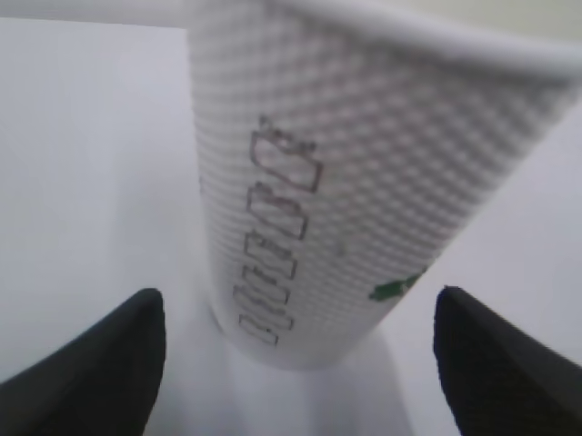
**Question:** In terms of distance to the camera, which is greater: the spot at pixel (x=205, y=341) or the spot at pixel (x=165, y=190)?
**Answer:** The spot at pixel (x=165, y=190).

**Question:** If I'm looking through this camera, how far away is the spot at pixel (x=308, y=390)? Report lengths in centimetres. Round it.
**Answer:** Approx. 13cm.

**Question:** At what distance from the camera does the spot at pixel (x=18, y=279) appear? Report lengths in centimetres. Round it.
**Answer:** Approx. 14cm.

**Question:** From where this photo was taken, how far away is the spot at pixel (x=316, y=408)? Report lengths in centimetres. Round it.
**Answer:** Approx. 13cm.

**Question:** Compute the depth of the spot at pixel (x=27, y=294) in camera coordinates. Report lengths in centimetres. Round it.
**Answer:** Approx. 13cm.

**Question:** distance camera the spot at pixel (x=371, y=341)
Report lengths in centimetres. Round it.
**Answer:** Approx. 14cm.

